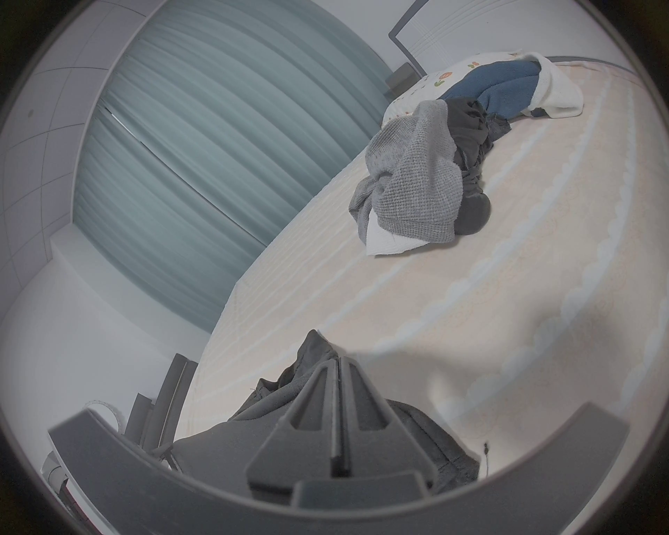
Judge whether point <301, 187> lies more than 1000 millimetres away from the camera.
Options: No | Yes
Yes
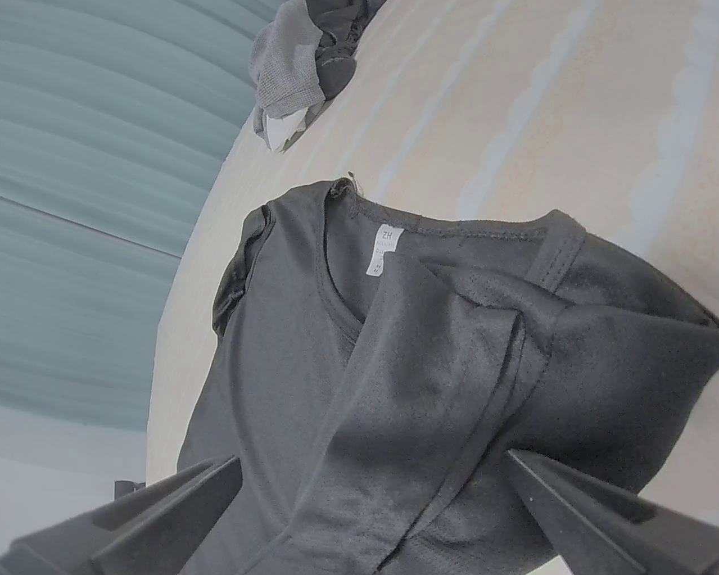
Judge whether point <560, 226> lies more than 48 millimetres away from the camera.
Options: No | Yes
Yes
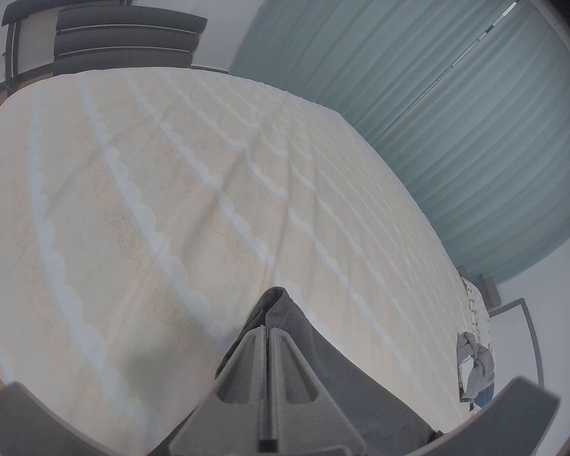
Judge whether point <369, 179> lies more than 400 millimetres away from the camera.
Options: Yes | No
Yes
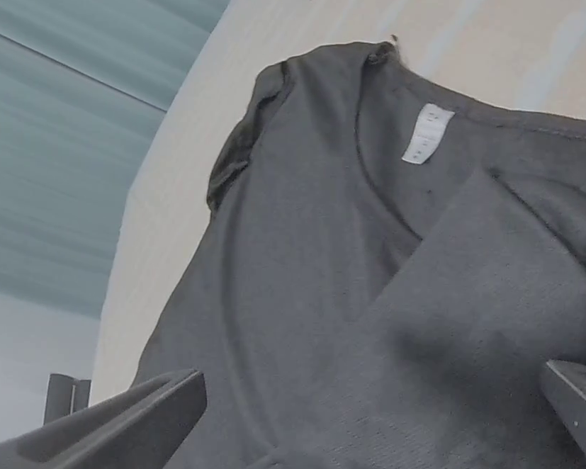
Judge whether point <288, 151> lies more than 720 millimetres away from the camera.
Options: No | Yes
No
